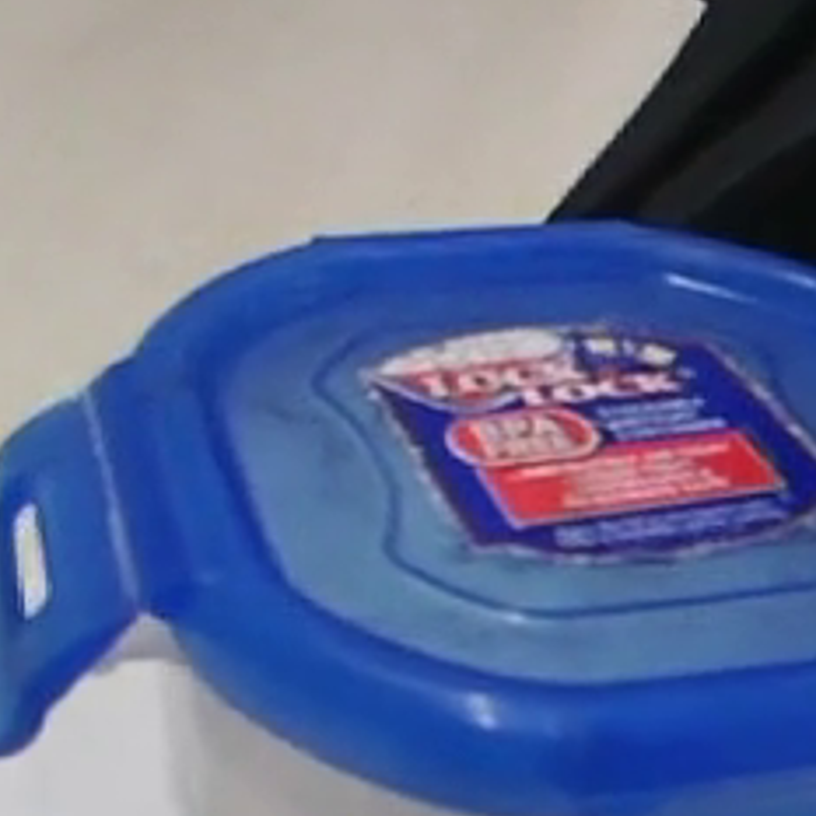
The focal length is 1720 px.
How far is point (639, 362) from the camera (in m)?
0.158
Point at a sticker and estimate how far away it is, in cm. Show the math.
Pixel: (572, 439)
Opposite edges: (411, 443), (807, 443)
Size in pixels = 807 - 411 = 396 px
Real size ~ 3.4 cm
Depth = focal length * real size / size in pixels = 1720 * 3.4 / 396 = 14.8 cm
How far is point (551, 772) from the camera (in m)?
0.116
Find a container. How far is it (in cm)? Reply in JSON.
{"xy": [628, 569], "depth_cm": 13.1}
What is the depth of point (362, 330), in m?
0.158
